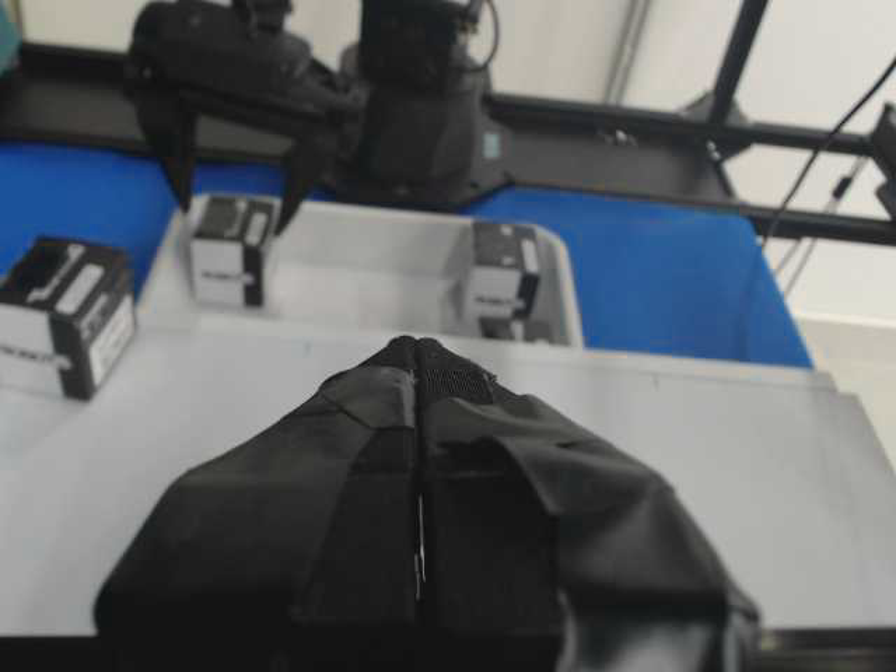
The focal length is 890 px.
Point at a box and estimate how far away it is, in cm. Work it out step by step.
Location: (66, 297)
Edge pixels: (67, 240), (67, 396)
Size in pixels = 396 − 240 = 156 px
True size ≈ 7.9 cm
Depth = focal length × true size ÷ size in pixels = 890 × 7.9 ÷ 156 = 45.1 cm
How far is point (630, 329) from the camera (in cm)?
64.5
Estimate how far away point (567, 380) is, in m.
0.50
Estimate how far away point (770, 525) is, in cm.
43.9
